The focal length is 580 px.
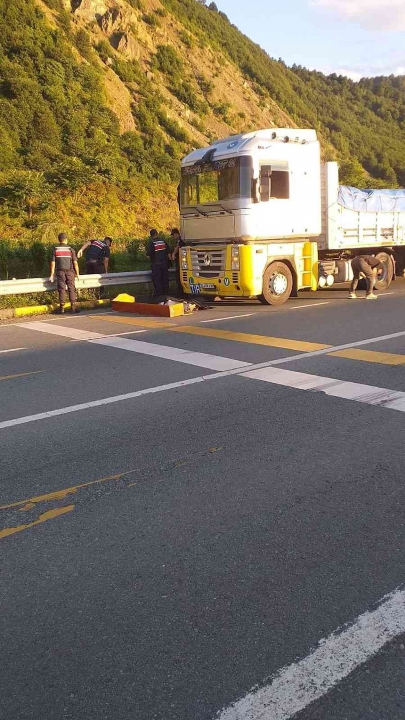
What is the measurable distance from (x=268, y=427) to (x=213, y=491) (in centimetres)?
131

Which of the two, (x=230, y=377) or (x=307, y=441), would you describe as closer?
(x=307, y=441)

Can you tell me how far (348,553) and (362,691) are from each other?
0.93 meters

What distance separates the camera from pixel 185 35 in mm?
64625

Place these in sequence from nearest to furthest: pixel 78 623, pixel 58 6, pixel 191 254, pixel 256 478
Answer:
pixel 78 623 → pixel 256 478 → pixel 191 254 → pixel 58 6

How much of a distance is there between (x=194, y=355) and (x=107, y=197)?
30496 millimetres

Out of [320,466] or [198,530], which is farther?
[320,466]

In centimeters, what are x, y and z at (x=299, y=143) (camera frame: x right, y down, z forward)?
(209, -466, 1240)

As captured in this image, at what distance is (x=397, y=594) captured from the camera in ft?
9.07

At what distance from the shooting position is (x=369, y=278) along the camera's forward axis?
1329 centimetres

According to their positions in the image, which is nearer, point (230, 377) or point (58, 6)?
point (230, 377)

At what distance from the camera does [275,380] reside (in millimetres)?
6445

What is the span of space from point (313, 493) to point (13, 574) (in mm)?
1907

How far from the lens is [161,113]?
49.9 metres

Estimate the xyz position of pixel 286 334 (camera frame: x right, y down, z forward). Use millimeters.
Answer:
(1341, -410, 9203)

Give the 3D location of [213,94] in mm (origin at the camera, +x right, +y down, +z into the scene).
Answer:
(1130, -28028, 60844)

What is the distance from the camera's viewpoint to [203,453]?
449 cm

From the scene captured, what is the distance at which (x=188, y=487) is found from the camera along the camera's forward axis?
3.92 meters

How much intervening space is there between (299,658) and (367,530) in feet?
3.71

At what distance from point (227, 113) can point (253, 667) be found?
63589 mm

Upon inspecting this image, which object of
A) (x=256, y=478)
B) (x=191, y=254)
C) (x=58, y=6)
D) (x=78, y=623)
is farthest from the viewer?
(x=58, y=6)

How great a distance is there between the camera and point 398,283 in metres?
17.0

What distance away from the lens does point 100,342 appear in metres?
8.97
